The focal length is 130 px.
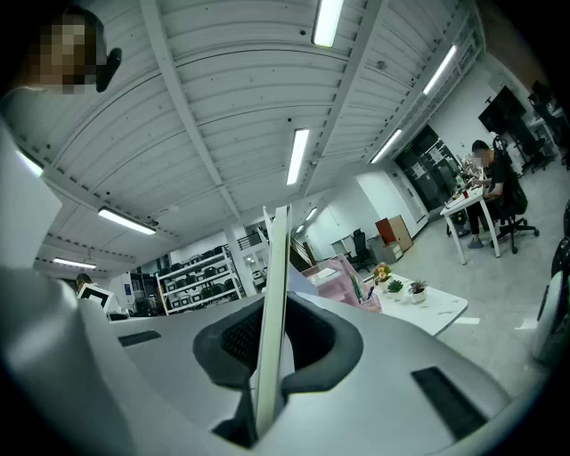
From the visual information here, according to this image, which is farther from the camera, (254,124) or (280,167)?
(280,167)

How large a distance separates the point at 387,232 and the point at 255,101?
376.1cm

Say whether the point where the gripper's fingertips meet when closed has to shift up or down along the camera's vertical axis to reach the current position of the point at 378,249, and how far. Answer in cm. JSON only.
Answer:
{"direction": "down", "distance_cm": 55.1}

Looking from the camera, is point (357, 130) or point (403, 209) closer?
point (357, 130)

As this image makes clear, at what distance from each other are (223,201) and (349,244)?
4.035 m

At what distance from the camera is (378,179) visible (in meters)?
3.467

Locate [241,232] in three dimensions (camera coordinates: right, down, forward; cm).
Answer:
(-286.3, 46.4, 907.3)

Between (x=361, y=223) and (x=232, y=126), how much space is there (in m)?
3.981

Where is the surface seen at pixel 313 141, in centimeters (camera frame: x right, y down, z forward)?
(59.5, -164.8, 232.0)

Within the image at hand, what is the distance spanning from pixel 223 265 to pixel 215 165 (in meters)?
2.295

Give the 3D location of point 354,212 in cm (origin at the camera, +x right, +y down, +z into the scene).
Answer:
(221.5, -42.6, 385.7)

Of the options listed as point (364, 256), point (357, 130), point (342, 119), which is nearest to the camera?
point (342, 119)

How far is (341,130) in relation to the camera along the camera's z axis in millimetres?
2250

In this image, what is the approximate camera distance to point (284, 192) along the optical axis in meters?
3.818

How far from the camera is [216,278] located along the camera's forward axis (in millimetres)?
2985

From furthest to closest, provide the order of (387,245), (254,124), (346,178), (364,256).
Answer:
(346,178), (364,256), (387,245), (254,124)

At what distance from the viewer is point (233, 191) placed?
9.187ft

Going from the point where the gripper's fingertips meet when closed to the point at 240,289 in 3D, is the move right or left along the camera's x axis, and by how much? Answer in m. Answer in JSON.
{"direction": "left", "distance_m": 1.078}

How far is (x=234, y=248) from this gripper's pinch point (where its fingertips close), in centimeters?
370.8

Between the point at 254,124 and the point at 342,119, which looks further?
the point at 342,119

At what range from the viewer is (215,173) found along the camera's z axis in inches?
74.85

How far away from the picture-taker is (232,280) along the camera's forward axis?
280.9cm

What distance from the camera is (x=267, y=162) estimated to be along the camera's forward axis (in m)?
2.418

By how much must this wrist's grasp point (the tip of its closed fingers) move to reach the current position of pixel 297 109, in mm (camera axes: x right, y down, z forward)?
(220, -1736, 1479)

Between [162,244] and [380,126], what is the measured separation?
675.0 centimetres

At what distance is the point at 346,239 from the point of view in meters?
4.246

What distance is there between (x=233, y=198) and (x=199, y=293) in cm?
247.5
